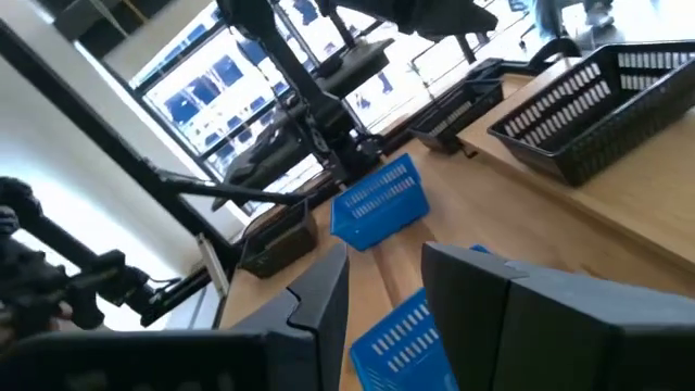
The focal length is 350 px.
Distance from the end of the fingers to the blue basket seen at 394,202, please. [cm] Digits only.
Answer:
38.8
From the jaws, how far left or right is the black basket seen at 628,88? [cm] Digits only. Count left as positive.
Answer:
-27.1
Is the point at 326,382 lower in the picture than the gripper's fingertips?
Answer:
yes
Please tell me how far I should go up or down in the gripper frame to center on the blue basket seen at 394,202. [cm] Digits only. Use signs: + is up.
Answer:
-12.6
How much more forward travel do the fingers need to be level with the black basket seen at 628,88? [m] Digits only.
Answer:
0.282
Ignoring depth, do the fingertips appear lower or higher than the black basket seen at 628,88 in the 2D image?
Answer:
lower
